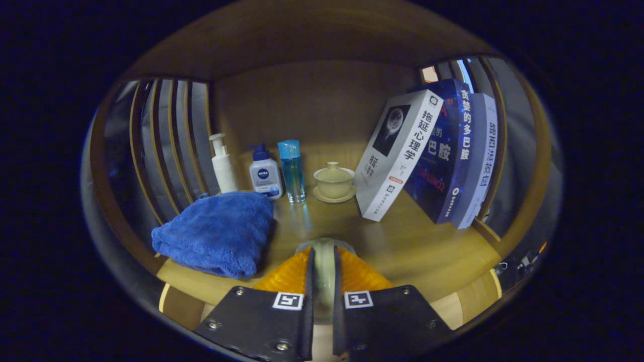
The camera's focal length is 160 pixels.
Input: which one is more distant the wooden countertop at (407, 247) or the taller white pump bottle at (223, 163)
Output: taller white pump bottle
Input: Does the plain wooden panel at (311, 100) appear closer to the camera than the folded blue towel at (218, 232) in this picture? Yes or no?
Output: no
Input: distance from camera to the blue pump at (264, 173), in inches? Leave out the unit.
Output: 12.6
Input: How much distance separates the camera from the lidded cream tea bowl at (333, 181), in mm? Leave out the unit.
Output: 285
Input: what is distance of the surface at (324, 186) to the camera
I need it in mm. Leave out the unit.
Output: 298
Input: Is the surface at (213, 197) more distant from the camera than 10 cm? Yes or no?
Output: yes
